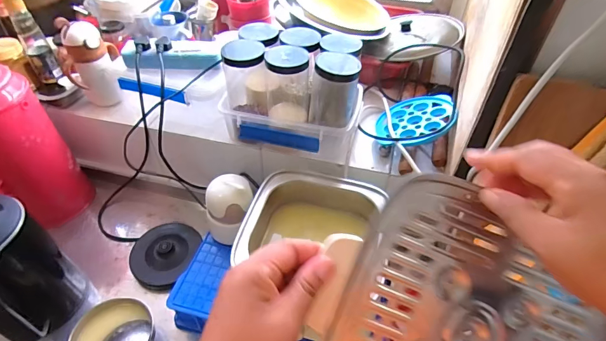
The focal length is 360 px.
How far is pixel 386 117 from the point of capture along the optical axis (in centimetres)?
70.3

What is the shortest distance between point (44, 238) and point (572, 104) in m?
0.81

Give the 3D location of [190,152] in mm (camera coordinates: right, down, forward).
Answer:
(-246, -40, 798)

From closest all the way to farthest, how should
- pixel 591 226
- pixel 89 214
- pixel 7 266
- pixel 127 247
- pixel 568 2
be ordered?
pixel 591 226
pixel 568 2
pixel 7 266
pixel 127 247
pixel 89 214

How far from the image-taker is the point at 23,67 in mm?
772

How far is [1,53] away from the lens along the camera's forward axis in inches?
28.86

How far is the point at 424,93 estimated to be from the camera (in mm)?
767

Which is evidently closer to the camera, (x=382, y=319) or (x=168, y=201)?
(x=382, y=319)

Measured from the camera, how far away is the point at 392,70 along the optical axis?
2.515 ft

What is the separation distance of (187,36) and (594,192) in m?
0.81

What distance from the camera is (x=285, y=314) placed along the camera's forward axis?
236 millimetres

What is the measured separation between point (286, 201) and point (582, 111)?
438 millimetres

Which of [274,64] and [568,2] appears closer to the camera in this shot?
[568,2]

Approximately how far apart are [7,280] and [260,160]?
1.430ft

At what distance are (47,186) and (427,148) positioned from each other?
75.1cm

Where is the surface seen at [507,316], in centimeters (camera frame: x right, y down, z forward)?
(17.0, 12.1, 30.2)

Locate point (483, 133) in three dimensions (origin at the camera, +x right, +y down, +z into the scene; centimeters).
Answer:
(24.1, -5.0, 48.5)

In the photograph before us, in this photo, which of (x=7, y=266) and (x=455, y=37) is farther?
(x=455, y=37)

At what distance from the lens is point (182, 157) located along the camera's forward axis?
792 mm

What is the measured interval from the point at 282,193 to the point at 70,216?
49.6 cm

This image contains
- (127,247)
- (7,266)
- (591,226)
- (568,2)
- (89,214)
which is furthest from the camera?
(89,214)

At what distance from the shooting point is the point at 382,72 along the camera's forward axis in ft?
2.50

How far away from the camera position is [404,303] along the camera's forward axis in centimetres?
29.3
